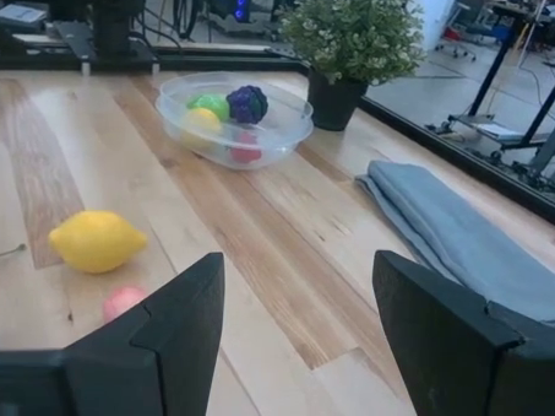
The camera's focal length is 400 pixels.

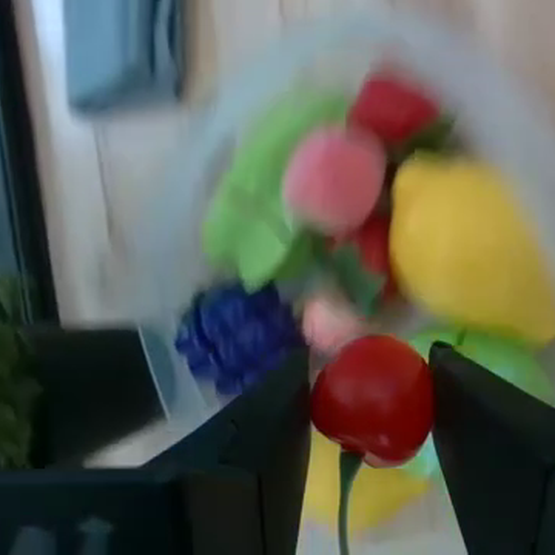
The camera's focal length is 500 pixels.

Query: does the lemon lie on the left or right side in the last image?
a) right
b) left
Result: a) right
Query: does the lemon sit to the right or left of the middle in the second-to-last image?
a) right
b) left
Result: b) left
